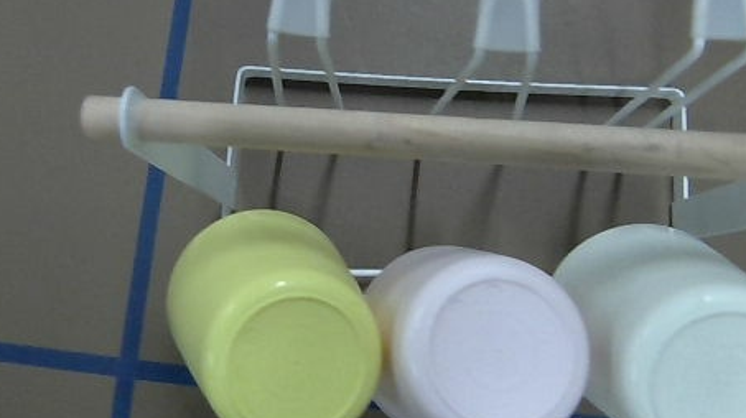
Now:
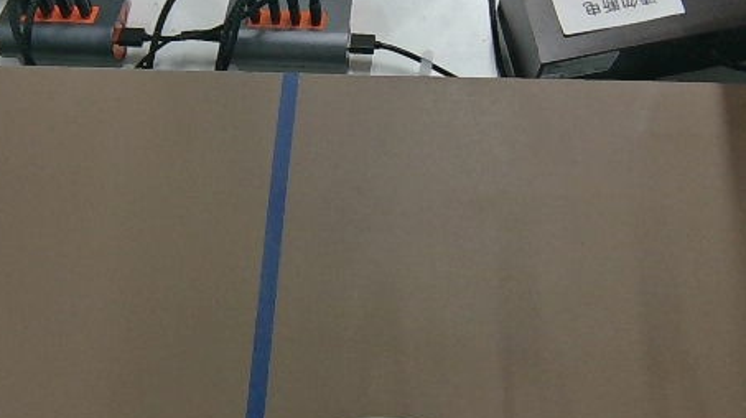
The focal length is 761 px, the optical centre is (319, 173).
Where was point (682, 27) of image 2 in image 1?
out of view
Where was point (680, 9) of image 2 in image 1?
out of view
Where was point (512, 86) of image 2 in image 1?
out of view
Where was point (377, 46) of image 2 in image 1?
out of view
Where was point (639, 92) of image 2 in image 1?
out of view
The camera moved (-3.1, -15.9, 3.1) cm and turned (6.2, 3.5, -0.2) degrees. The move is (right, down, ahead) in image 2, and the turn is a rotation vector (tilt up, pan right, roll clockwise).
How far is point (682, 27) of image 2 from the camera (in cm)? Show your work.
Same point in image 1: out of view, so can't triangulate
Depth by eye ~ 48.7 cm
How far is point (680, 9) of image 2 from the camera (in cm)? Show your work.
Same point in image 1: out of view, so can't triangulate
Depth by eye ~ 49.1 cm
